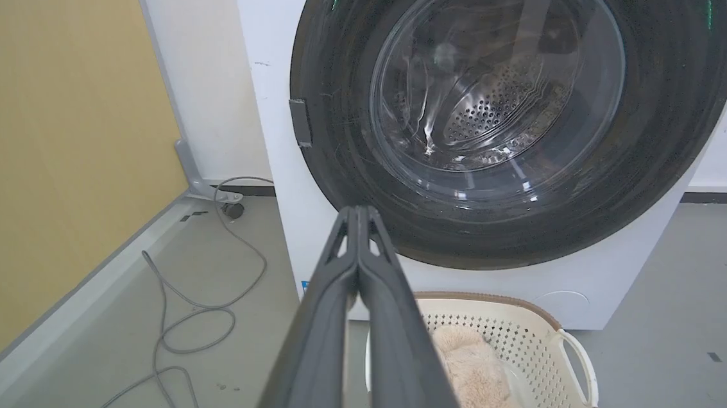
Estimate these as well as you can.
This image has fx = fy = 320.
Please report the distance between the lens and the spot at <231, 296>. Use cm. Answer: Roughly 78.7 centimetres.
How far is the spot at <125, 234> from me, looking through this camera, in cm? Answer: Roughly 85.3 centimetres.
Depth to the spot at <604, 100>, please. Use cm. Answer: Roughly 38.6 centimetres.
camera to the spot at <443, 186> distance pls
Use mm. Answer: Roughly 498 millimetres.
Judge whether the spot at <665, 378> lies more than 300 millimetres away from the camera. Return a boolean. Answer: True
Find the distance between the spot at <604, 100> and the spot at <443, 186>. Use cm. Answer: Roughly 23.7 centimetres.
